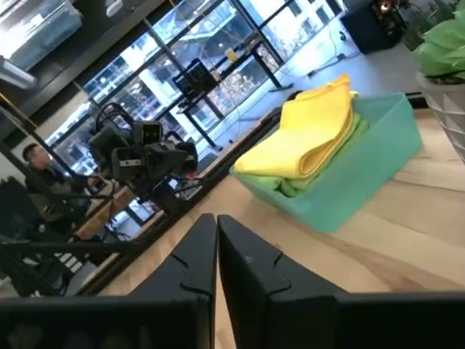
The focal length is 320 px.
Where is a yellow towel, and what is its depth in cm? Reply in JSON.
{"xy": [288, 156], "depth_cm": 43.4}
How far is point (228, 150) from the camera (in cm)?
87.7
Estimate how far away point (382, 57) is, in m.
3.052
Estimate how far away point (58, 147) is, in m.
4.079
